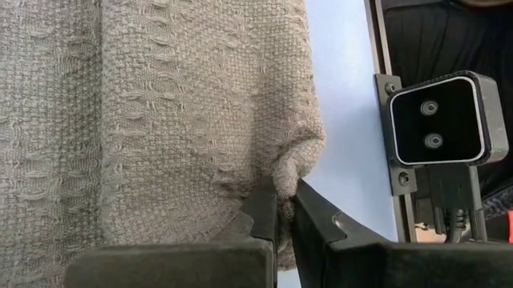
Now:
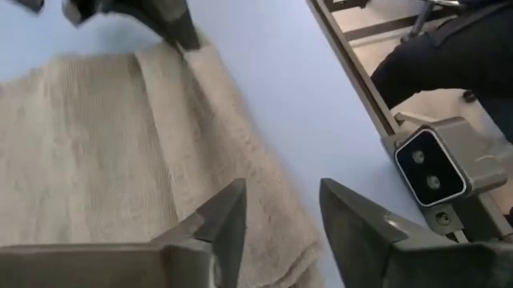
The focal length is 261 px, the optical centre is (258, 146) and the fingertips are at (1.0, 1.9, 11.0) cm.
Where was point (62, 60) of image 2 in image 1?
out of view
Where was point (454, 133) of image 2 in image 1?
[489, 91]
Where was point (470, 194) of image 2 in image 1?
[483, 163]
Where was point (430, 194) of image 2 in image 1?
[418, 151]
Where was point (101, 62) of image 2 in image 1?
out of view
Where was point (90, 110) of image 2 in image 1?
out of view
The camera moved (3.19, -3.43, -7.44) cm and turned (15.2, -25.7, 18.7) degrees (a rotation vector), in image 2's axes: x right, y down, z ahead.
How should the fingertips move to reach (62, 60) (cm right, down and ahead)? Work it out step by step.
Same point in image 1: out of view, so can't triangulate
Estimated depth: about 24.3 cm
Right of the camera: about -18.6 cm
Down from the camera: about -8.1 cm
From the fingertips = (right, down, depth) - fingertips = (-18.6, -8.1, 24.3) - (1.0, 1.9, 11.0) = (-19.6, -10.0, 13.3) cm
If I closed now, would that point be between the fingertips? no
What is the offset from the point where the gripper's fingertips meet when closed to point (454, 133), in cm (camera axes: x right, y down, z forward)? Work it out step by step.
Same point in image 1: (489, 91)
Lens distortion: small
Without the rotation = (489, 91) rotated by (-15.2, 25.7, -18.7) degrees = (764, 0)
Disparity in x = 764 - 454 = 310 px
Pixels from centre = 764 - 258 = 506 px
Depth = (focal length * move right - pixels from centre * move ahead) / disparity = (261 * 3.19 - 506 * (-7.44)) / 310 = (832.59 - (-3764.64)) / 310 = 4597.23 / 310 = 14.8 cm
Right of the camera: about 11.3 cm
Down from the camera: about -0.8 cm
From the fingertips = (right, down, depth) - fingertips = (11.3, -0.8, 14.8) - (1.0, 1.9, 11.0) = (10.3, -2.7, 3.8) cm
If I closed now, would that point be between the fingertips? no
